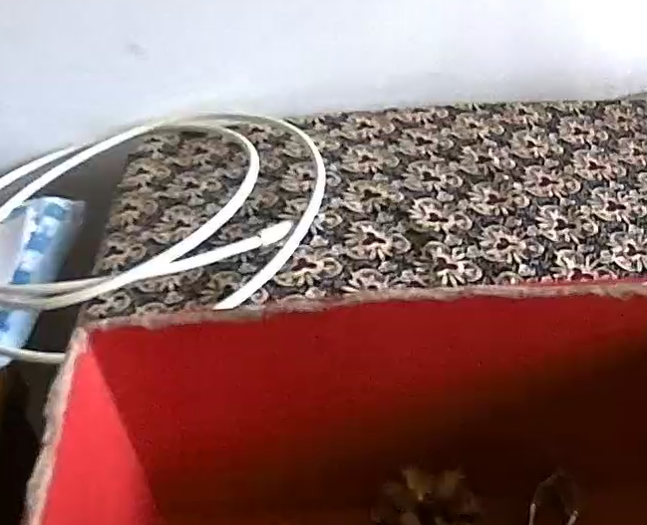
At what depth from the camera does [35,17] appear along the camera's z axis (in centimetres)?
54.8

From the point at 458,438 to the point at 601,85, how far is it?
44.2 cm

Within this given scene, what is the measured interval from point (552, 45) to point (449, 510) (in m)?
0.45

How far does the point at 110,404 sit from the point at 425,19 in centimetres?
43.4

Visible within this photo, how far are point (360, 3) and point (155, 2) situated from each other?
15.9 centimetres

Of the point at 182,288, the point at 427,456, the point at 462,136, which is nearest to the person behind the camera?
the point at 427,456

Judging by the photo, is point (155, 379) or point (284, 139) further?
point (284, 139)

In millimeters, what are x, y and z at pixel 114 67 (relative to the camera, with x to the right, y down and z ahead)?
(-164, -166, 582)

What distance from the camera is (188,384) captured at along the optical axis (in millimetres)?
262

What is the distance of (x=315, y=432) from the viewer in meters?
0.28

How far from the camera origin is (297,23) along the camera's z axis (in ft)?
1.89

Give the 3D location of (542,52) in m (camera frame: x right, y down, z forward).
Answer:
(0.190, -0.181, 0.595)

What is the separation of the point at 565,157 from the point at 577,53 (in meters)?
0.12

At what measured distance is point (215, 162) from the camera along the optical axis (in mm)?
562

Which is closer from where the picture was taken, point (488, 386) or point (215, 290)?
point (488, 386)

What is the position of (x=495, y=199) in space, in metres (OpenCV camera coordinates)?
(0.118, -0.045, 0.499)

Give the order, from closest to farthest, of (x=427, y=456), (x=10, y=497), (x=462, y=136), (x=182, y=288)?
1. (x=427, y=456)
2. (x=10, y=497)
3. (x=182, y=288)
4. (x=462, y=136)

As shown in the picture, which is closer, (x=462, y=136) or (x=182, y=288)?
(x=182, y=288)

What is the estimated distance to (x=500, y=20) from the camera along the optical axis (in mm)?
577

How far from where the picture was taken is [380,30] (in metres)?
0.58

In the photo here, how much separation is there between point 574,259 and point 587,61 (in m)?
0.24

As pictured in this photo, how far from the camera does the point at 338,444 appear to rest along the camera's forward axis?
0.935 ft

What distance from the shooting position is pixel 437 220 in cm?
48.4
